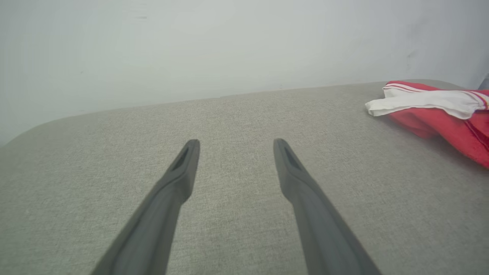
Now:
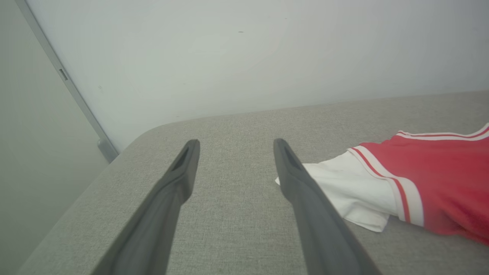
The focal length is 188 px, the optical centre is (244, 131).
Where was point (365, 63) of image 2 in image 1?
[270, 60]
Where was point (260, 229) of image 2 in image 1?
[123, 224]
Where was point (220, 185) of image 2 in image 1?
[92, 183]
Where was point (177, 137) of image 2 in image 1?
[59, 134]
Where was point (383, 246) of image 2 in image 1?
[237, 222]
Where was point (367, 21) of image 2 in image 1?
[267, 20]
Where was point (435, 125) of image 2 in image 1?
[309, 112]
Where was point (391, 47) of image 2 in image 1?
[290, 46]
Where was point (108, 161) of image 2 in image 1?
out of view
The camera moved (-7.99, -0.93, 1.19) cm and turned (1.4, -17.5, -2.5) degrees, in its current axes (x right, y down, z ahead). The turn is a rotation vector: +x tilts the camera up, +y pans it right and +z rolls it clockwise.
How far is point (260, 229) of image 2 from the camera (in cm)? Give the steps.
Match in image 1: (123, 224)
Lens distortion: small
Corrected for the turn = (123, 224) rotated by (-1.4, 17.5, 2.5) degrees = (188, 213)
Disparity in x = 188 − 260 = -72 px
Pixels from centre = 188 − 244 = -56 px
Depth = (focal length × move right − pixels from centre × move ahead) / disparity = (188 × (-7.99) − (-56) × 1.19) / (-72) = (-1502.12 − (-66.64)) / (-72) = -1435.48 / (-72) = 19.9 cm
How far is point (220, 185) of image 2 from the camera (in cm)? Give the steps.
Match in image 1: (92, 183)
Lens distortion: too large to triangulate
Depth by eye ≈ 25.1 cm
